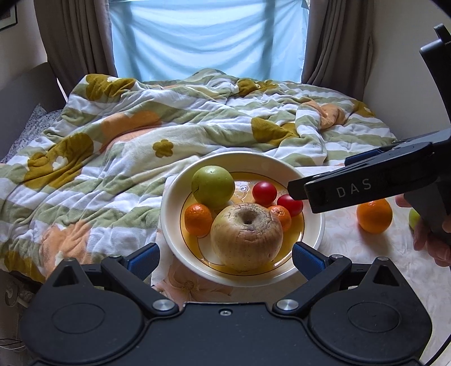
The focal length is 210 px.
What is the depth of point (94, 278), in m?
0.082
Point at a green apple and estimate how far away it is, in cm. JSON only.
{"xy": [212, 183], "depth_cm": 24.5}
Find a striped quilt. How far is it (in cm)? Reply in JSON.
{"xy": [82, 192], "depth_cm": 54.6}
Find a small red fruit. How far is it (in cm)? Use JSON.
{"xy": [295, 206], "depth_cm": 24.8}
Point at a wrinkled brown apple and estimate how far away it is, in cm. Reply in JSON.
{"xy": [246, 234], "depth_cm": 18.0}
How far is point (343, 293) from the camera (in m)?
0.061
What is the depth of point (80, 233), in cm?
45.8
